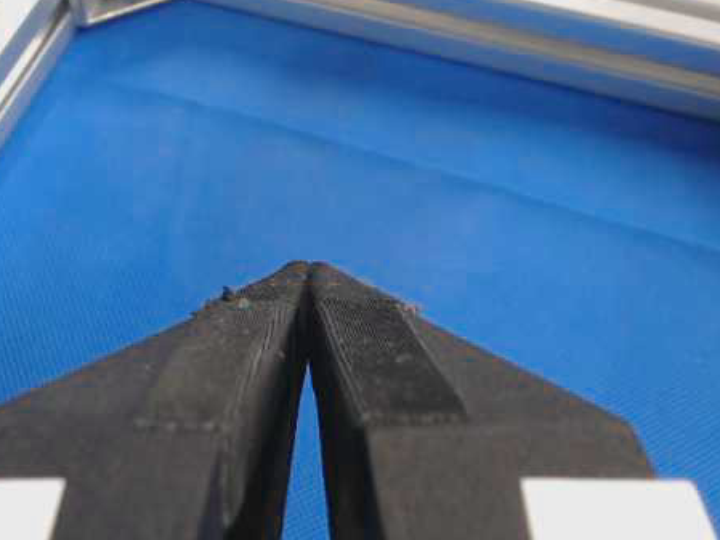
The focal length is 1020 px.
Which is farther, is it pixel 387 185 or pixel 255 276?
pixel 387 185

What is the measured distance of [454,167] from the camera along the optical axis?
0.960ft

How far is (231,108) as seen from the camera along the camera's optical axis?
29.7 centimetres

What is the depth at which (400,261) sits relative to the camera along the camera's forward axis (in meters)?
0.27

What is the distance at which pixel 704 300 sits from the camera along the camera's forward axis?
274 millimetres

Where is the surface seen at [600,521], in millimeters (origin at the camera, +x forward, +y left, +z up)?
(68, -16, -16)

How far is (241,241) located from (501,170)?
0.259 feet

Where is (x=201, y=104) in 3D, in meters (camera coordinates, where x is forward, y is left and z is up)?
(0.296, 0.046, 0.048)

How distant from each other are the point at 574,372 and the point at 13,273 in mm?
142

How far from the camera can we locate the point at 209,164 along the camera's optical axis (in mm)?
283

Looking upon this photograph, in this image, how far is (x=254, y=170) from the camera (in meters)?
0.28

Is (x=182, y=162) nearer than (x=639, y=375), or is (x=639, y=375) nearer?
(x=639, y=375)

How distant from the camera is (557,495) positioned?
0.229 feet

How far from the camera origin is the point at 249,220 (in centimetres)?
27.3

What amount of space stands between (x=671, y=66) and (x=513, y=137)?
5.3cm

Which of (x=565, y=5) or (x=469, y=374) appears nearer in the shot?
(x=469, y=374)

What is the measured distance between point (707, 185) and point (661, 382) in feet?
0.24

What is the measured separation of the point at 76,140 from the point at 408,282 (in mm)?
102

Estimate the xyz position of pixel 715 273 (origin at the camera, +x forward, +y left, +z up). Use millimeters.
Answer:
(280, -95, -1)

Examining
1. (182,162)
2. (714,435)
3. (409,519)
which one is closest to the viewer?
(409,519)

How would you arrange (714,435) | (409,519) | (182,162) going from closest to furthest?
(409,519) < (714,435) < (182,162)

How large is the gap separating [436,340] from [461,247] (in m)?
0.17

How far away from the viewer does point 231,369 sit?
0.10 metres
